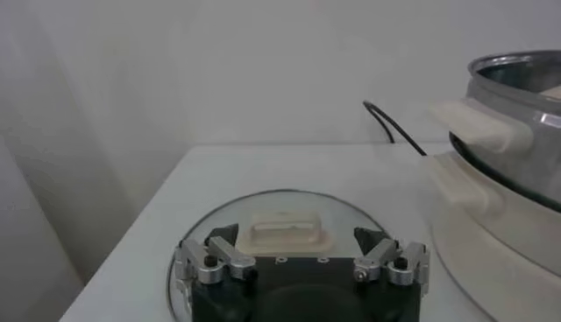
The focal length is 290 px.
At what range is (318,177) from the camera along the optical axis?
51.3cm

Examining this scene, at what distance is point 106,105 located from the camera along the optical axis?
0.607 m

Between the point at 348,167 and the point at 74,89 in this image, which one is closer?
the point at 348,167

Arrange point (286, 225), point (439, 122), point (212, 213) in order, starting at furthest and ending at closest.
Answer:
point (212, 213) → point (286, 225) → point (439, 122)

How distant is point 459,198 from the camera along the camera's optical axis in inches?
9.74

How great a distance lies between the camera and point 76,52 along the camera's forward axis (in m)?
0.558

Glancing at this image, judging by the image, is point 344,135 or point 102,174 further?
point 102,174

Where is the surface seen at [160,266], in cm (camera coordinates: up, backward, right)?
(-12.9, -35.6, -15.1)

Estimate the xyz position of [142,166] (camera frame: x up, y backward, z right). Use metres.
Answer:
(-0.010, -0.675, -0.328)

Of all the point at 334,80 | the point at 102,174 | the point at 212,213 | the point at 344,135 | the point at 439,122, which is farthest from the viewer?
the point at 102,174

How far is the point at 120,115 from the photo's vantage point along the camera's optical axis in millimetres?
618

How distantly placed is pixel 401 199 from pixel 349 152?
16.7 cm

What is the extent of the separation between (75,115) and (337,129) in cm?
56.8

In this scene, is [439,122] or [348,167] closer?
[439,122]

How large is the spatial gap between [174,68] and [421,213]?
512 mm

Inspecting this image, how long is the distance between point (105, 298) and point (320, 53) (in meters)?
0.503

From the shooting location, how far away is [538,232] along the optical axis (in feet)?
0.721

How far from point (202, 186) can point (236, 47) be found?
0.881 ft

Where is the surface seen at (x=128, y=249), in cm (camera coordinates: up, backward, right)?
(-11.8, -38.5, -20.7)

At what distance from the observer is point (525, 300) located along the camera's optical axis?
0.240m

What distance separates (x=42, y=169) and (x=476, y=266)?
34.35 inches

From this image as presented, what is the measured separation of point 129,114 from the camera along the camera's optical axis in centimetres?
61.5

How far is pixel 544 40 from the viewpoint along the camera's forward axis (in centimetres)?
52.3
